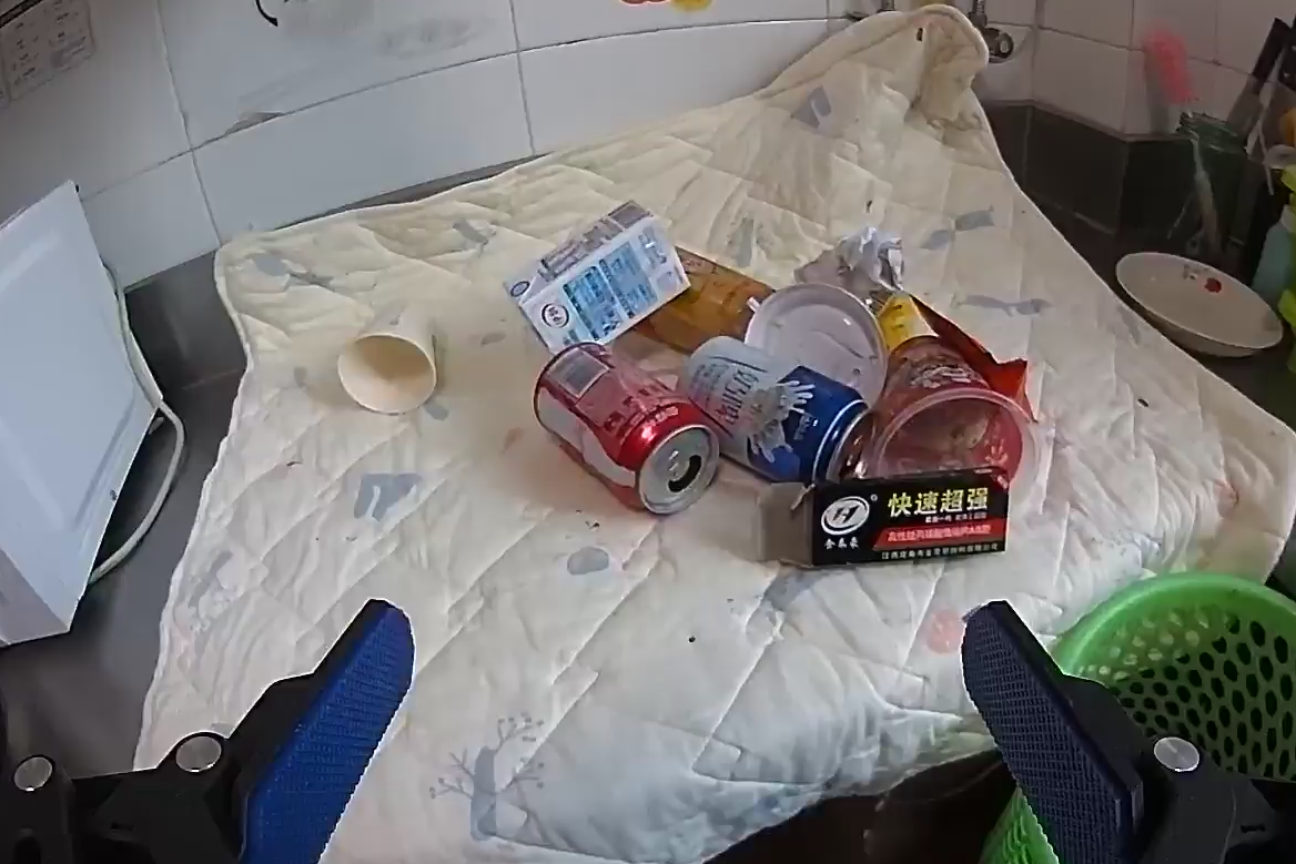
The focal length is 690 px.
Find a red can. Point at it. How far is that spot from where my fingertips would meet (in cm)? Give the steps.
Where the fingertips would meet: pixel (687, 593), depth ≈ 13.1 cm
Red can: pixel (611, 416), depth ≈ 36.4 cm
Ahead = object depth − fingertip depth = 36.4 − 13.1 = 23.3 cm
Right of the fingertips ≈ -4.1 cm
Down from the fingertips ≈ -3.4 cm
Total distance = √(ahead² + right² + down²) = √(23.3² + (-4.1)² + (-3.4)²) = 23.9 cm
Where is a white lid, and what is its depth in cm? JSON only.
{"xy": [814, 326], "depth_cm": 43.3}
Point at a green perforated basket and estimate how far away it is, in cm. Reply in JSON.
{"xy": [1215, 661], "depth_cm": 34.8}
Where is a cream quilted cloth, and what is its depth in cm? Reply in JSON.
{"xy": [629, 697], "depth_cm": 29.3}
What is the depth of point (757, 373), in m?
0.381
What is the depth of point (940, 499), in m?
0.323
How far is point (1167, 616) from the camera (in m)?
0.350
